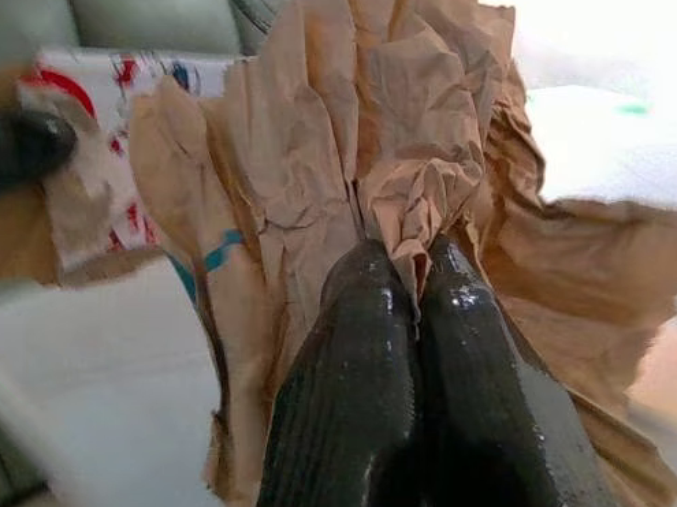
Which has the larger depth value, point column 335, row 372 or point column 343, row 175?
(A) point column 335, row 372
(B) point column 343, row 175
B
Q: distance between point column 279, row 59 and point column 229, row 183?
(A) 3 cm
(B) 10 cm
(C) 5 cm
A
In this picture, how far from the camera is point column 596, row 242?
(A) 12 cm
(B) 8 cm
A
